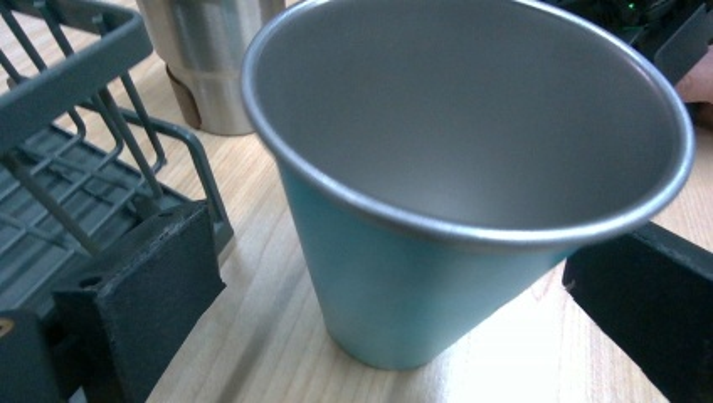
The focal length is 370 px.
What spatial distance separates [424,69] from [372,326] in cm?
7.9

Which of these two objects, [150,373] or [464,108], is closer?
[150,373]

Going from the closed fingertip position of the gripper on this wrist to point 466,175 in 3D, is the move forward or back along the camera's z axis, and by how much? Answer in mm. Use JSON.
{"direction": "forward", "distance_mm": 19}

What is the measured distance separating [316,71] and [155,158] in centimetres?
15.0

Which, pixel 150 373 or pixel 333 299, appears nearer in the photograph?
pixel 150 373

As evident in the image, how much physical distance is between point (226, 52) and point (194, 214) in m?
0.131

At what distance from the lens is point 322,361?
143mm

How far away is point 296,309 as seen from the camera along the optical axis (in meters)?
0.156

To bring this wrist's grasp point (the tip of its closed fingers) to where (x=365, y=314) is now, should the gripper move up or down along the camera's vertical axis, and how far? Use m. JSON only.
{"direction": "down", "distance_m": 0.021}

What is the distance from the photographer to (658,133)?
0.229 ft

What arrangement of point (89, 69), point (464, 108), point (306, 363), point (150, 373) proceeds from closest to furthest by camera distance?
point (150, 373)
point (89, 69)
point (464, 108)
point (306, 363)

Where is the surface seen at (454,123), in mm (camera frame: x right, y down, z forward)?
(33, -27, 124)

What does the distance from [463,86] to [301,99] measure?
2.08 inches

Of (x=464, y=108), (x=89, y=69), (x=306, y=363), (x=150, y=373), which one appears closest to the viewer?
(x=150, y=373)

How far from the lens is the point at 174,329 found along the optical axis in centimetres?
7.3

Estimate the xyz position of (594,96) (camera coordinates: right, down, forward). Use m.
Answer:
(0.058, -0.026, 0.089)

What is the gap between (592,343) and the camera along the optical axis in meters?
0.153

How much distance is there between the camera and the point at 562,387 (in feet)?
0.465

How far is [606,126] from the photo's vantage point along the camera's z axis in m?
0.085

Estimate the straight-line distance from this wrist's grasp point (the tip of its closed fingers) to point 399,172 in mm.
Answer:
32

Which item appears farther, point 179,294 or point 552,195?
point 552,195

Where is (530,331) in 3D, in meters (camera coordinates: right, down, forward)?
(0.074, 0.055, 0.155)

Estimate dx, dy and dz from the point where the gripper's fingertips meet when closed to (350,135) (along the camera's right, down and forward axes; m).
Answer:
(-0.012, -0.029, 0.007)

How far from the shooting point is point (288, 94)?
9.0 cm

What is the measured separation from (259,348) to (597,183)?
0.129 metres

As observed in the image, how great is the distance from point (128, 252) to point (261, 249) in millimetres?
110

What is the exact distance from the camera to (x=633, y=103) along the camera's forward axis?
7.9 cm
